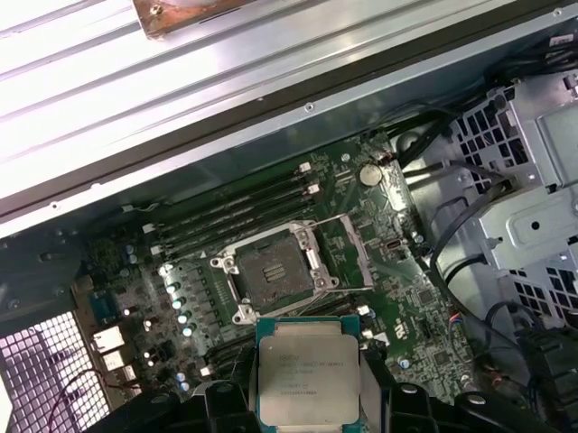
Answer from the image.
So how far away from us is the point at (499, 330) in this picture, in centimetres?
The camera is 34.3 cm from the point at (499, 330).
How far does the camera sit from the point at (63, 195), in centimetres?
17.8 cm.
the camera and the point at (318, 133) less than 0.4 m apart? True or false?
True.
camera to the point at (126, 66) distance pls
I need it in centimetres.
Estimated at 35.2 cm.
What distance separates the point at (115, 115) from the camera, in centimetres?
About 35.0 cm from the camera.
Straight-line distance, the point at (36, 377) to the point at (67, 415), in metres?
Close to 0.047 m.
